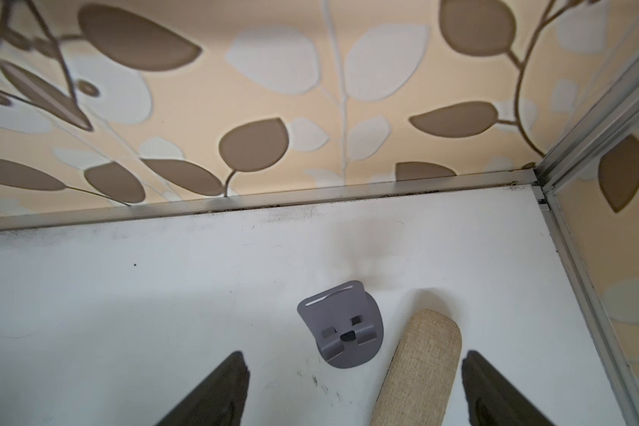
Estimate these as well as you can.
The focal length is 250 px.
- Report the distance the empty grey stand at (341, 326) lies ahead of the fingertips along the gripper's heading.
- 4.4 inches or so.
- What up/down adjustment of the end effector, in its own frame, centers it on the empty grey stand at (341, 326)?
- Shift 4.0 inches down.
